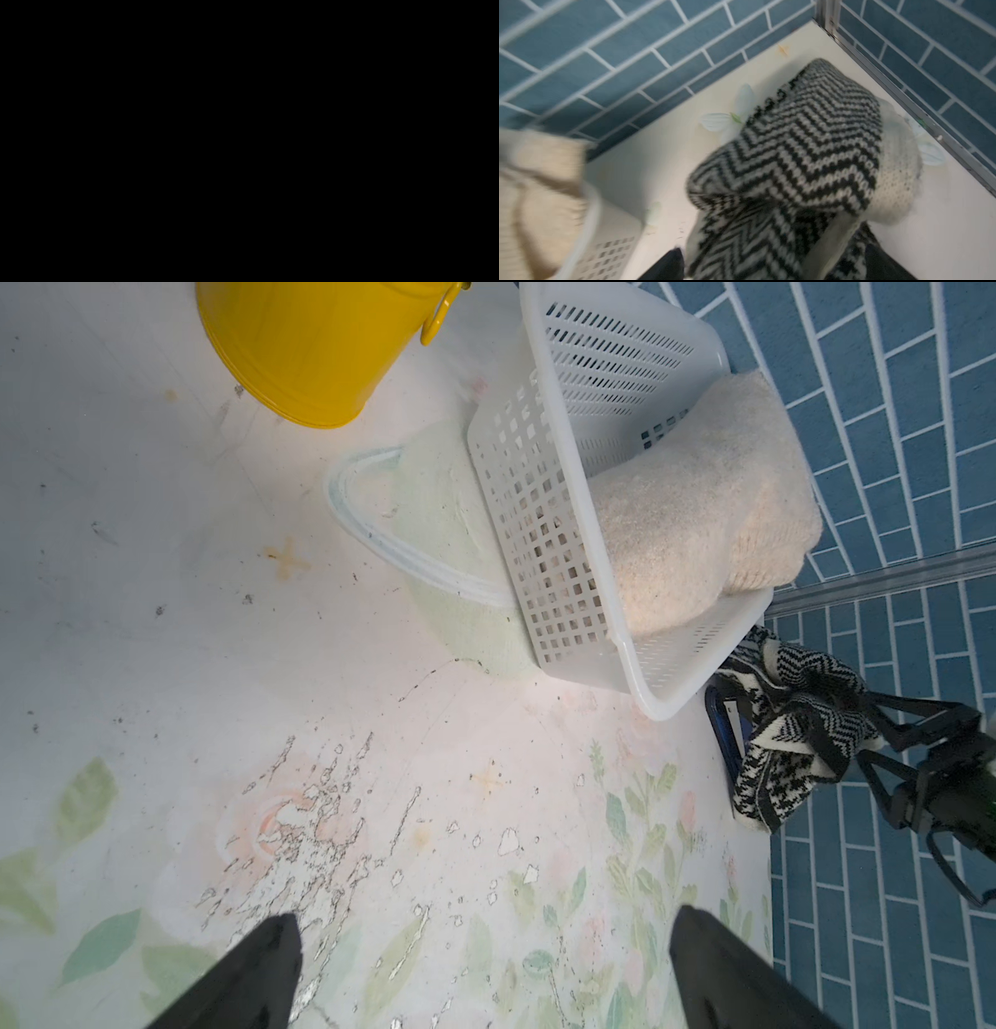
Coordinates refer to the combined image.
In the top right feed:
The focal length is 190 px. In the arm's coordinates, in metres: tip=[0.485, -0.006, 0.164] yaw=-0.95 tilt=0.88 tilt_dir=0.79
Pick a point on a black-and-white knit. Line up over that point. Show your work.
Black-and-white knit: at (802, 148)
Going straight down, the gripper lands at: (793, 240)
Error right in the picture: about 0.020 m
Error up in the picture: about 0.049 m
Picture right, in the arm's axes = (cos(yaw), sin(yaw)) = (cos(-0.95), sin(-0.95)) = (0.582, -0.813)
Picture up, in the arm's axes = (-sin(yaw), cos(yaw)) = (0.813, 0.582)
Move = error right * picture right + error up * picture up = 0.020 * (0.582, -0.813) + 0.049 * (0.813, 0.582) = (0.051, 0.012) m
Goal = tip + move = (0.485, -0.006) + (0.051, 0.012) = (0.536, 0.006) m
Length of the move = sqrt(0.051^2 + 0.012^2) = 0.052 m
Lined up before moving (within 0.02 m)? 0.052 >= 0.02, so no
